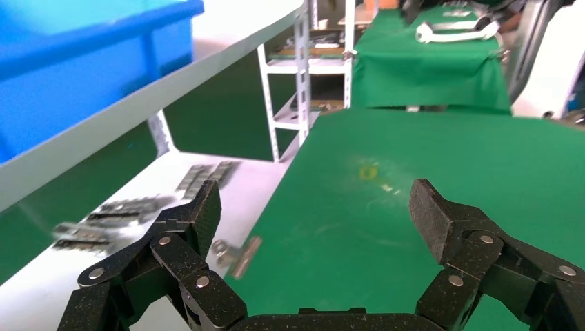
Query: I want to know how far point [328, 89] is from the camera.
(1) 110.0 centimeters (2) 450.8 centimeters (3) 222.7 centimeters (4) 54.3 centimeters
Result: (3)
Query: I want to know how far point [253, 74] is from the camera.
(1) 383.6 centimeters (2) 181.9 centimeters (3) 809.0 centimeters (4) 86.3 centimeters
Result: (1)
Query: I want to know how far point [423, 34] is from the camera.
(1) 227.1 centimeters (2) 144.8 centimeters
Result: (2)
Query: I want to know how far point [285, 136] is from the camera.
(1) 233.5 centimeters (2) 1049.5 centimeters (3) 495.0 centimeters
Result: (1)
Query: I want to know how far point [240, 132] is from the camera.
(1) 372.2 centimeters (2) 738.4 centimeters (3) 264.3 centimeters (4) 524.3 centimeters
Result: (3)
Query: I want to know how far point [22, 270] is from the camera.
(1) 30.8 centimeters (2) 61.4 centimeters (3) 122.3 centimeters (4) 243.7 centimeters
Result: (2)
